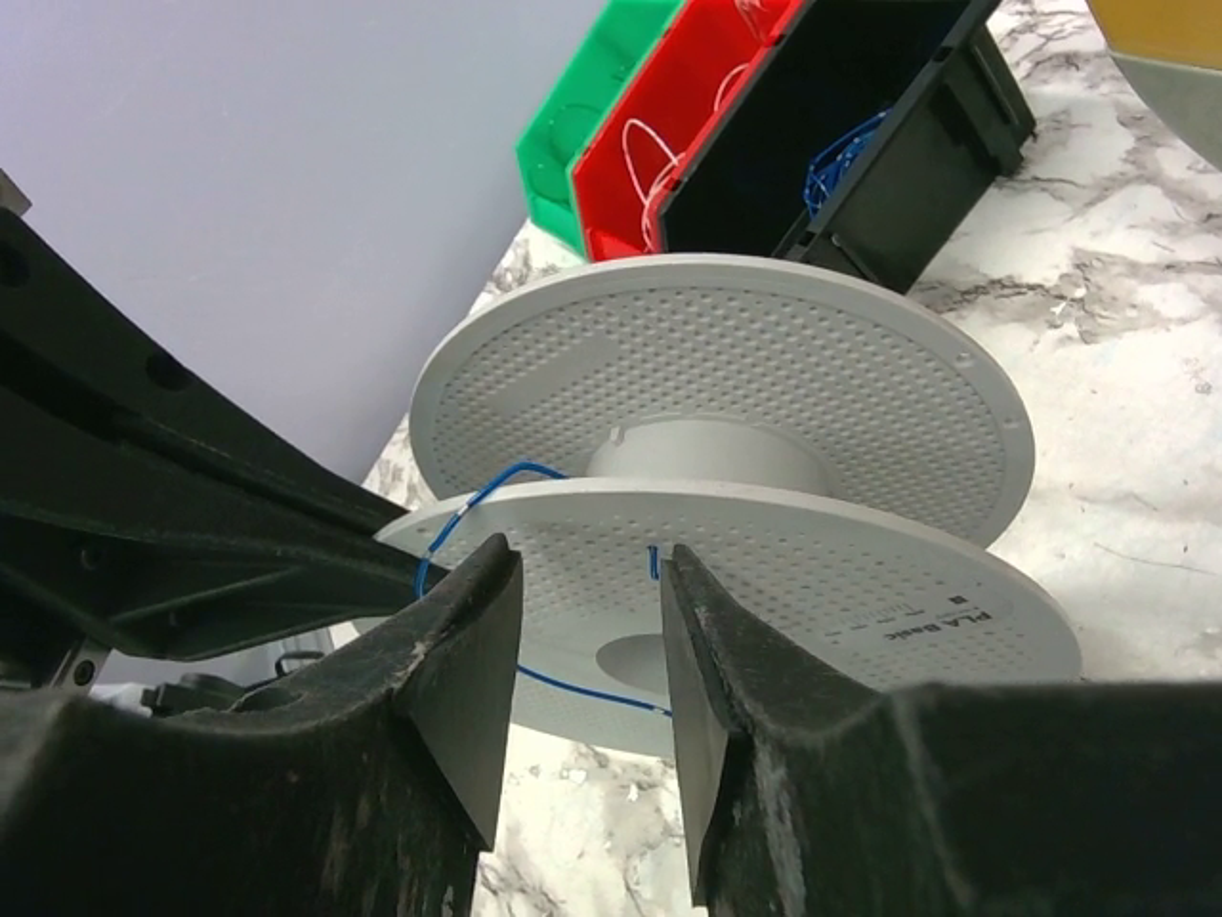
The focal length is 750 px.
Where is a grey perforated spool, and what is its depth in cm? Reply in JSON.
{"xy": [812, 354], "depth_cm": 18.2}
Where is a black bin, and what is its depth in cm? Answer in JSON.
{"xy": [850, 58], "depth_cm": 39.8}
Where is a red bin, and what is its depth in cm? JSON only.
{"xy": [718, 39], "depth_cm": 48.1}
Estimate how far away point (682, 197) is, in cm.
39.8
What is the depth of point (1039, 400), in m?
0.298
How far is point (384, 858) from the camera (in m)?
0.067
